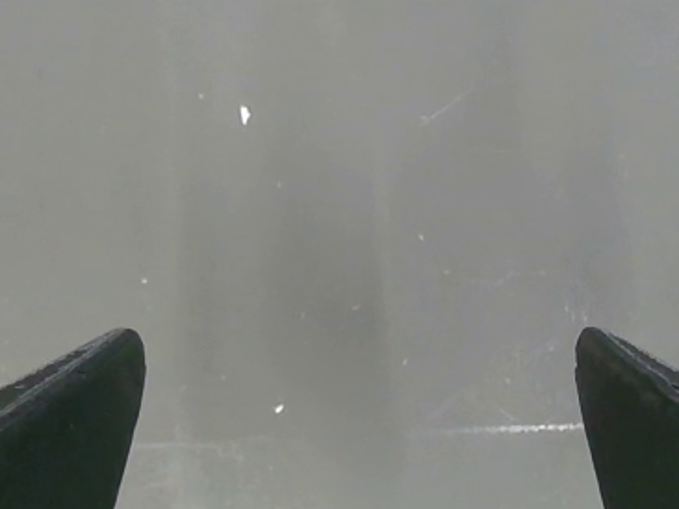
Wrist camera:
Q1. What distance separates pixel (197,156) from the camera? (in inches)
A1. 10.5 in

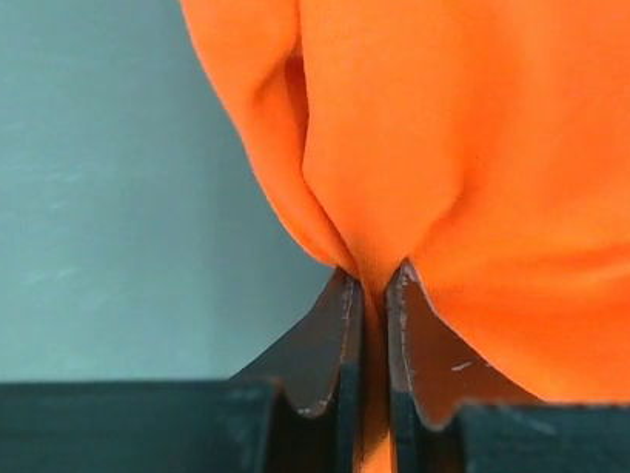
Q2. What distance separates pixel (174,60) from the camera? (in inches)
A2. 6.6 in

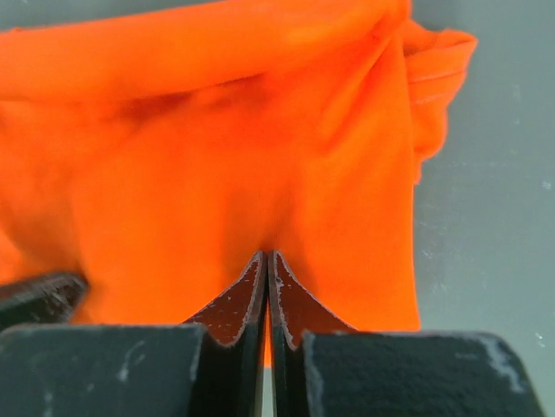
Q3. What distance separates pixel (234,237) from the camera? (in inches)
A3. 6.1 in

